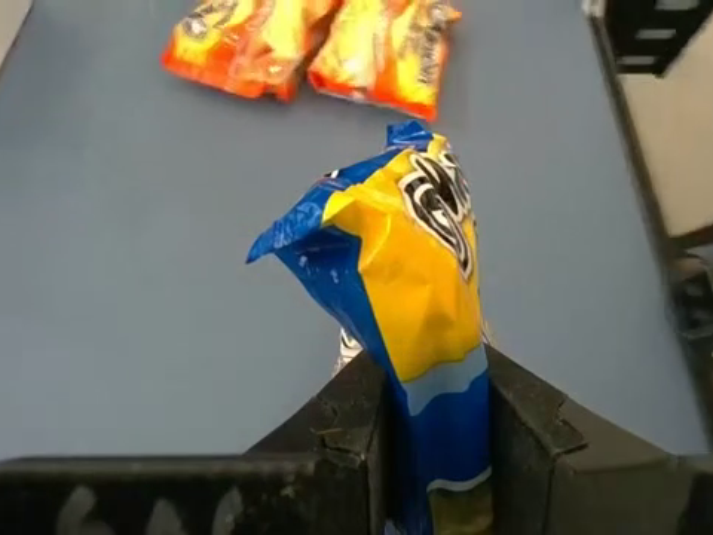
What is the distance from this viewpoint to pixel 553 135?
41.4cm

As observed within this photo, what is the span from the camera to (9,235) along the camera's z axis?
1.225ft

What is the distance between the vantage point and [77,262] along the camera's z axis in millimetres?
365

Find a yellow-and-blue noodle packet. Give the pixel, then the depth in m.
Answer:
(401, 268), 0.076 m

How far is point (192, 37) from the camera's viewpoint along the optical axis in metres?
0.41

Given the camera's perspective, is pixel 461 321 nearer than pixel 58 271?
Yes

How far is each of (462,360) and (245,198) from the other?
0.33 metres

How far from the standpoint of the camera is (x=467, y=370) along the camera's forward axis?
79mm

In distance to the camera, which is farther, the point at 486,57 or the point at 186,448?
the point at 486,57

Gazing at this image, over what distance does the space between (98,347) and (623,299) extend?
38.6cm

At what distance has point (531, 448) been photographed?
0.06 m

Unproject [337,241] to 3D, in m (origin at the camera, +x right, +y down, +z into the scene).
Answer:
(-0.003, -0.004, 0.083)

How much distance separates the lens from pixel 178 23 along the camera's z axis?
45.5 centimetres

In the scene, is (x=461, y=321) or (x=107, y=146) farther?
(x=107, y=146)

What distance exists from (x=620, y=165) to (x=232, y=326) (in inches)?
13.66

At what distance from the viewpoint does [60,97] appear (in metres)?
0.42

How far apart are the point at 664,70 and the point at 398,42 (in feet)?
1.62

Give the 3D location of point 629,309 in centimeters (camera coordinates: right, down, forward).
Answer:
(20.9, 3.2, 35.5)
